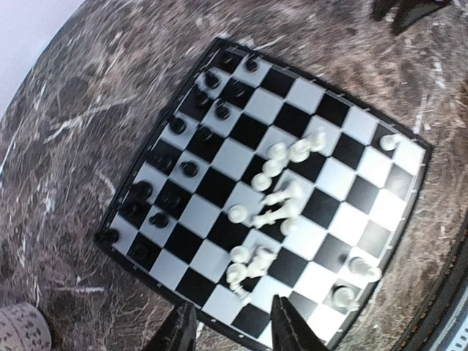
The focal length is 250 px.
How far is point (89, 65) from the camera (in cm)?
31.3
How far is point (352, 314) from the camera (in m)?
0.199
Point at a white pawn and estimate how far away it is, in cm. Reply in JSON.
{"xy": [293, 191], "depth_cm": 21.0}
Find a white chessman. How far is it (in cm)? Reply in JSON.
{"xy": [358, 266], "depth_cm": 20.3}
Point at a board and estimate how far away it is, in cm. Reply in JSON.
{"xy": [361, 188], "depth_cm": 21.8}
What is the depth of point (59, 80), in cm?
32.0
